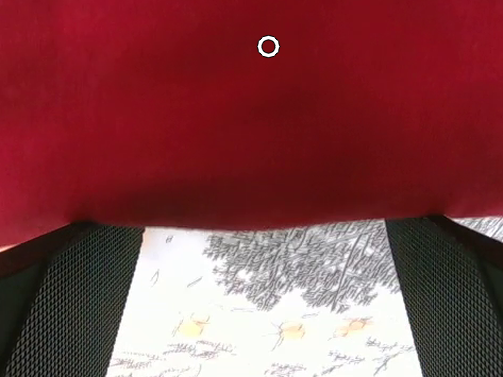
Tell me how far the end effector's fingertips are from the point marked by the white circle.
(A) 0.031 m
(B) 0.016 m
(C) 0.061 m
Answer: C
